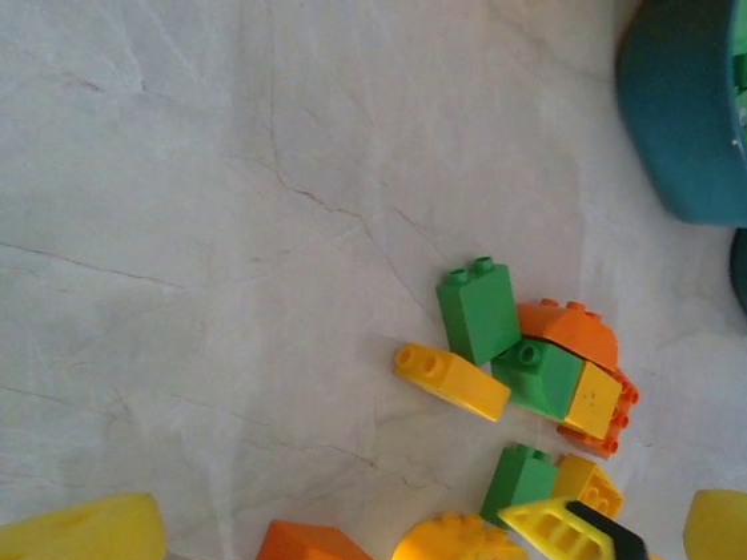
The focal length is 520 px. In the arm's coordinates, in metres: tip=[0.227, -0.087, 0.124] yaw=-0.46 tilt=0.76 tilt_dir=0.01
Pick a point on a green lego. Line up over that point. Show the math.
Green lego: pixel (474, 295)
Where the gripper would land: (209, 393)
Offset right in the image ~ 0.108 m
Offset up in the image ~ 0.028 m
Image right, in the arm's axes = (cos(yaw), sin(yaw)) = (cos(-0.46), sin(-0.46)) = (0.896, -0.444)
Image up, in the arm's axes = (-sin(yaw), cos(yaw)) = (0.444, 0.896)
Move = offset right * image right + offset up * image up = 0.108 * (0.896, -0.444) + 0.028 * (0.444, 0.896) = (0.109, -0.023) m
Goal = tip + move = (0.227, -0.087) + (0.109, -0.023) = (0.336, -0.110) m
Distance to move = sqrt(0.109**2 + (-0.023)**2) = 0.111 m
Already lined up (within 0.02 m)? 0.111 >= 0.02, so no
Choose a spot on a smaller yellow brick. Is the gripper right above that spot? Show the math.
Smaller yellow brick: pixel (442, 373)
Where the gripper would land: (209, 393)
Offset right in the image ~ 0.078 m
Offset up in the image ~ 0.001 m
Image right, in the arm's axes = (cos(yaw), sin(yaw)) = (cos(-0.46), sin(-0.46)) = (0.896, -0.444)
Image up, in the arm's axes = (-sin(yaw), cos(yaw)) = (0.444, 0.896)
Move = offset right * image right + offset up * image up = 0.078 * (0.896, -0.444) + 0.001 * (0.444, 0.896) = (0.070, -0.034) m
Goal = tip + move = (0.227, -0.087) + (0.070, -0.034) = (0.297, -0.121) m
Distance to move = sqrt(0.070**2 + (-0.034)**2) = 0.078 m
Lined up (within 0.02 m)? 0.078 >= 0.02, so no
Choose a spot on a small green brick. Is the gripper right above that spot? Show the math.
Small green brick: pixel (539, 371)
Where the gripper would land: (209, 393)
Offset right in the image ~ 0.134 m
Offset up in the image ~ -0.007 m (measured parallel to the ground, though from here the point appears above the landing spot)
Image right, in the arm's axes = (cos(yaw), sin(yaw)) = (cos(-0.46), sin(-0.46)) = (0.896, -0.444)
Image up, in the arm's axes = (-sin(yaw), cos(yaw)) = (0.444, 0.896)
Move = offset right * image right + offset up * image up = 0.134 * (0.896, -0.444) + (-0.007) * (0.444, 0.896) = (0.117, -0.066) m
Goal = tip + move = (0.227, -0.087) + (0.117, -0.066) = (0.344, -0.153) m
Distance to move = sqrt(0.117**2 + (-0.066)**2) = 0.134 m
Lined up (within 0.02 m)? 0.134 >= 0.02, so no
